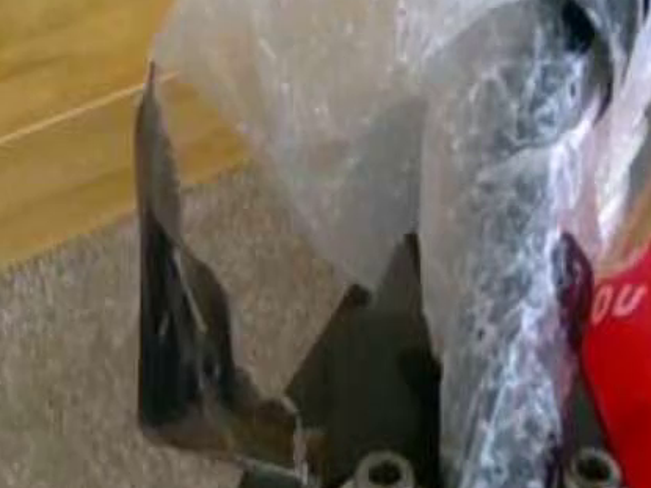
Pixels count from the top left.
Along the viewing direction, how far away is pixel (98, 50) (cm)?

approx. 34.4 centimeters

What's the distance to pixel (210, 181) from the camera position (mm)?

approx. 404 millimeters

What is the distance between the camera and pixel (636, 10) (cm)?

approx. 12.7 centimeters

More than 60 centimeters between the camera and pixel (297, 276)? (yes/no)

no

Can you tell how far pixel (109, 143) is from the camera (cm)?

approx. 34.6 centimeters

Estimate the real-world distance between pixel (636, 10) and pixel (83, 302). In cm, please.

approx. 29.8 centimeters

